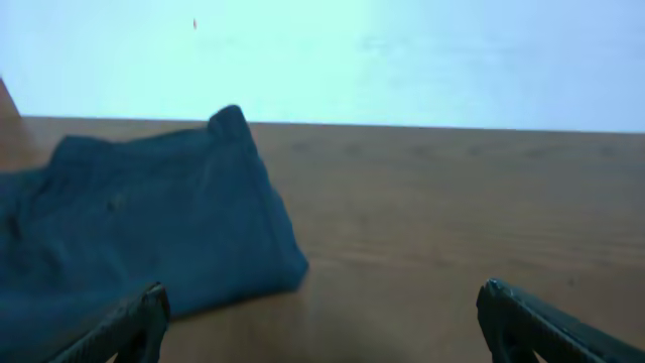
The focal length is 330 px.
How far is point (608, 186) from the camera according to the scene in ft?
1.547

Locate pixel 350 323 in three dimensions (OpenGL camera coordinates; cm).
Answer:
(2.1, -11.9, -27.5)

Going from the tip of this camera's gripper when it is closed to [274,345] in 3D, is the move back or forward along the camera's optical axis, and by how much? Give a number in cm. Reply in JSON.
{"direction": "forward", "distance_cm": 16.0}

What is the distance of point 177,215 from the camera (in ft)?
1.028

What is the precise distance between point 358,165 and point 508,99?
0.322 metres

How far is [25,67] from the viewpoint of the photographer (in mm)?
563

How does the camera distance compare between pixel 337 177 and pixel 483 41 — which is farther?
pixel 483 41

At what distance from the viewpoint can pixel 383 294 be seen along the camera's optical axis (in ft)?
0.986

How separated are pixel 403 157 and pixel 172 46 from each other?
0.422m

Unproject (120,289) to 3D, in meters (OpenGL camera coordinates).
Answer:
(-0.157, -0.082, -0.249)

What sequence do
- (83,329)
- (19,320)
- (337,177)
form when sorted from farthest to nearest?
(337,177), (19,320), (83,329)

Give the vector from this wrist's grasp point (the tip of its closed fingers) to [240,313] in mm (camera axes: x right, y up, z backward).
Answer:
(-71, -78, -183)

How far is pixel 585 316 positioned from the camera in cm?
28.9

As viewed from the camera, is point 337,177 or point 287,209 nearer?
point 287,209

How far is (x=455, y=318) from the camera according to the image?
283mm

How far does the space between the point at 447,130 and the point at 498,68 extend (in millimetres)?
132

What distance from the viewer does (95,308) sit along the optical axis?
0.234 metres

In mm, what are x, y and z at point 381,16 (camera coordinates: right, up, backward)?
(90, 262, -515)

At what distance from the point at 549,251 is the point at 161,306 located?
0.397 metres

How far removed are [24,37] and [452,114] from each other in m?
0.745

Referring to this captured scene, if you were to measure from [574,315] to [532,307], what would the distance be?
0.290 m

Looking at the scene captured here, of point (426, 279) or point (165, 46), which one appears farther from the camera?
point (165, 46)

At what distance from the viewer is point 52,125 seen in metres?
0.578

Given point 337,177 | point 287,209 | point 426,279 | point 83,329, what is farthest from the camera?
point 337,177

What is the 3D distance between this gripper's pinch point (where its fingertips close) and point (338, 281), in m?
0.224

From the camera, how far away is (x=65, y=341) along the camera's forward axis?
6.2 centimetres

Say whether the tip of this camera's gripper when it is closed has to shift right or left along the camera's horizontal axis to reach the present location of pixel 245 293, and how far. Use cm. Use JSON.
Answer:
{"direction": "left", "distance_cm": 6.8}
